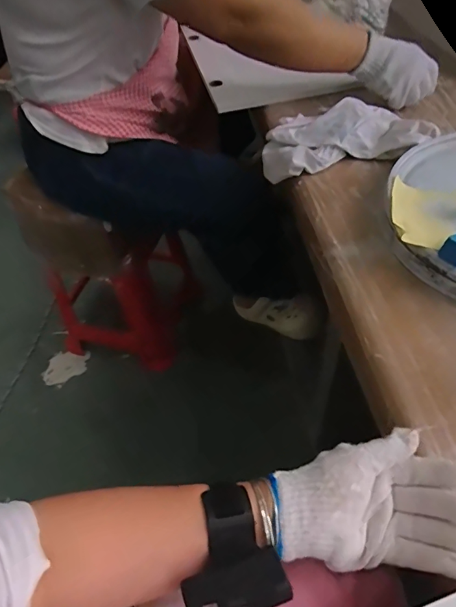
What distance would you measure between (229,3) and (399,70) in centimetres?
27.3

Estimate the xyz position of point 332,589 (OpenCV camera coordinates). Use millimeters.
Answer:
(90, 247, 377)

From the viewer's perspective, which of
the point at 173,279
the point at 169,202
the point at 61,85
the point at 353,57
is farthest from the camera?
the point at 173,279

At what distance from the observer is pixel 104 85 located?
75.1 cm

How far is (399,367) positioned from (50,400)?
118.0 centimetres

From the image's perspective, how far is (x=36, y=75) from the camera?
2.403 ft

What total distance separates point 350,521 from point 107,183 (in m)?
0.73

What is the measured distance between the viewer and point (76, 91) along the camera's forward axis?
2.451ft

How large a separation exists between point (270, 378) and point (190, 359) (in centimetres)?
26.2

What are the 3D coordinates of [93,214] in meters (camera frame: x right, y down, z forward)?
(-0.283, -0.186, 0.915)

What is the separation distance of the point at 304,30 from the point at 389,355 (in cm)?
48.7

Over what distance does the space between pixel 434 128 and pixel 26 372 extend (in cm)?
127.0

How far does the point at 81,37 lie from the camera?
26.95 inches

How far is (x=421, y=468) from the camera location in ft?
1.17

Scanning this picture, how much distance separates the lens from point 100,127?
77.9 cm

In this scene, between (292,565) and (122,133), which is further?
(122,133)

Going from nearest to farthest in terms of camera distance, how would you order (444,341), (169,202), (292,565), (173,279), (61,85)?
(292,565)
(444,341)
(61,85)
(169,202)
(173,279)

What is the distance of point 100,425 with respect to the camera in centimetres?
137.0

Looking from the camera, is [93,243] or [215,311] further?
[215,311]

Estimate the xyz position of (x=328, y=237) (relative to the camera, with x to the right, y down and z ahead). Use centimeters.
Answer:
(12.5, -8.2, 54.4)

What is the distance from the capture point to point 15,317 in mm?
1439

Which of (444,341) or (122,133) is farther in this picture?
(122,133)

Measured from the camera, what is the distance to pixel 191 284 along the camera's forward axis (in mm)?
1323
